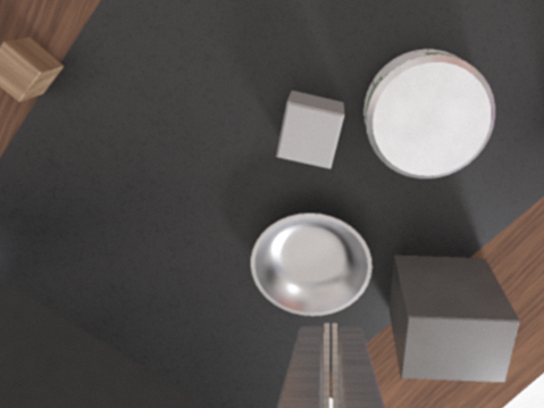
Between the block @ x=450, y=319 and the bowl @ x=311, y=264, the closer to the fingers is the block.
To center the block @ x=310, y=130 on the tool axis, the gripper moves 13 millimetres to the left and 6 millimetres up.
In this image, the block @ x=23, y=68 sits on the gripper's left.
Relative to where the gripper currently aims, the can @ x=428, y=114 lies 64 millimetres to the right and 17 millimetres up.
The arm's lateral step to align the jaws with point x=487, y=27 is 107 millimetres to the right.
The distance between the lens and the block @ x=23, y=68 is 295 millimetres.
